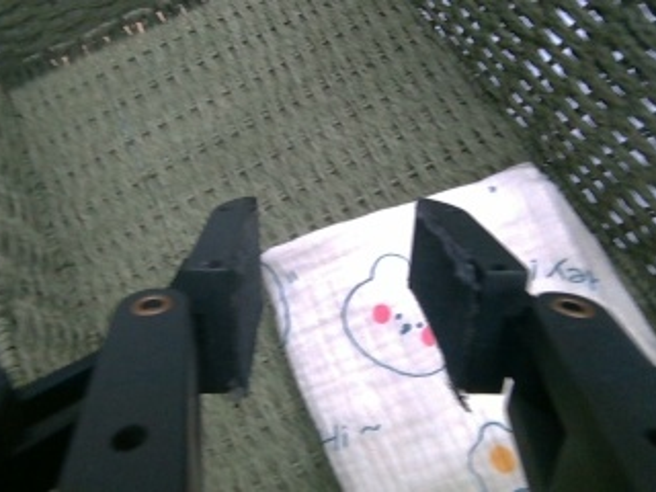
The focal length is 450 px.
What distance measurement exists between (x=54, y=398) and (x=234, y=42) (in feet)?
0.843

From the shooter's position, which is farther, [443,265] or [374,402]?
[374,402]

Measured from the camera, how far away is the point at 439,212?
10.0 cm

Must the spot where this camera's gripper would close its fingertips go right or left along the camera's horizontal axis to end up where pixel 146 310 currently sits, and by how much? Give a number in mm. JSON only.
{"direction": "left", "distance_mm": 35}

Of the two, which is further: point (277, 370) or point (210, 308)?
point (277, 370)

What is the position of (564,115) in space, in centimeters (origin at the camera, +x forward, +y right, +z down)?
(21.2, 11.0, -6.1)

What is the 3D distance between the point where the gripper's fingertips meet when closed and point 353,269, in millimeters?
88

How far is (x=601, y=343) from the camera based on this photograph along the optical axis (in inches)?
2.62

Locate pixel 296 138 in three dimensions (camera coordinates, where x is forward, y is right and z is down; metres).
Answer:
(0.252, -0.018, -0.061)

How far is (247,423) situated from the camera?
206mm

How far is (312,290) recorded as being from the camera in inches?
7.87

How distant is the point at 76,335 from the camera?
210mm

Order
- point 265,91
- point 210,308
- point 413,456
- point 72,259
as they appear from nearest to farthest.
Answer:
point 210,308, point 413,456, point 72,259, point 265,91

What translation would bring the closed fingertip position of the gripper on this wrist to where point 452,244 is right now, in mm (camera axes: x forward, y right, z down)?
(-24, 19, -2)

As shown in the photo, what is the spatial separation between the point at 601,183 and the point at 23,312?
0.853ft

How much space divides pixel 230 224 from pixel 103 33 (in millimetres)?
258

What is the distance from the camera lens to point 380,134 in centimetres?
25.0

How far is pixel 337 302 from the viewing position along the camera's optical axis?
198mm

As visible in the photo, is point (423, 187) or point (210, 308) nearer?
point (210, 308)

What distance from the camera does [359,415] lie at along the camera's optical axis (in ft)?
0.613

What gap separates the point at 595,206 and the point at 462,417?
12.1 centimetres

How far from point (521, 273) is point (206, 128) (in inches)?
8.67

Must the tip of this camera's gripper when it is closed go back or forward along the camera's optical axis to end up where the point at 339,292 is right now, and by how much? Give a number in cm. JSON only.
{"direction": "forward", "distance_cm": 8.6}

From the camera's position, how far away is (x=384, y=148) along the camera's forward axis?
24.8 cm

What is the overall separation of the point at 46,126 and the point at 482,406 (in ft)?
0.926

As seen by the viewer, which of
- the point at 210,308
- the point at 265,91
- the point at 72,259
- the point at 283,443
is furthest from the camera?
the point at 265,91

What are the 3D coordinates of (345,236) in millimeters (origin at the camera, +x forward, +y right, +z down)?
(201, 8, -4)
